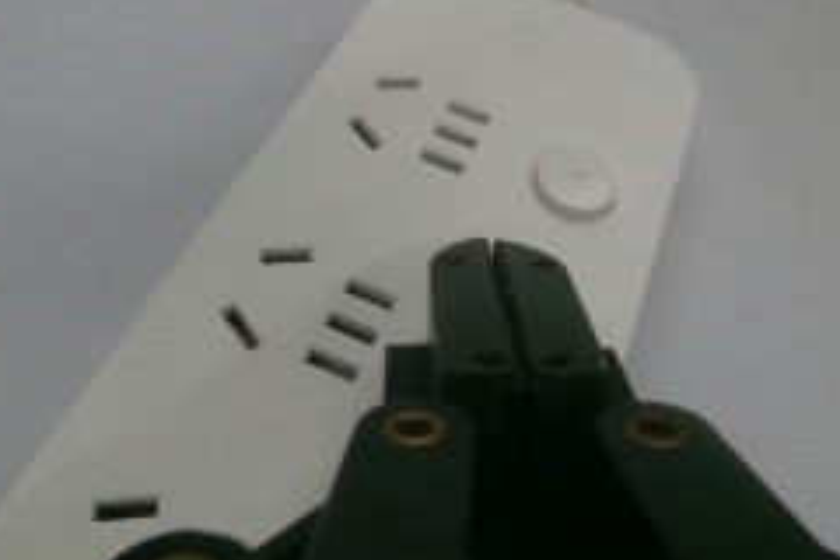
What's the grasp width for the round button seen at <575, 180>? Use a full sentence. The estimated width of the round button seen at <575, 180> is 1.4 centimetres.
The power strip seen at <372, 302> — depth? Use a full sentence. From the viewpoint of this photo, the power strip seen at <372, 302> is 11.4 centimetres away.
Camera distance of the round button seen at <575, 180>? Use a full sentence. The distance from the camera to the round button seen at <575, 180> is 12.7 centimetres.
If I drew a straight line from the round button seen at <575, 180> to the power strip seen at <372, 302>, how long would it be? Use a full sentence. The distance of the round button seen at <575, 180> from the power strip seen at <372, 302> is about 4.1 centimetres.
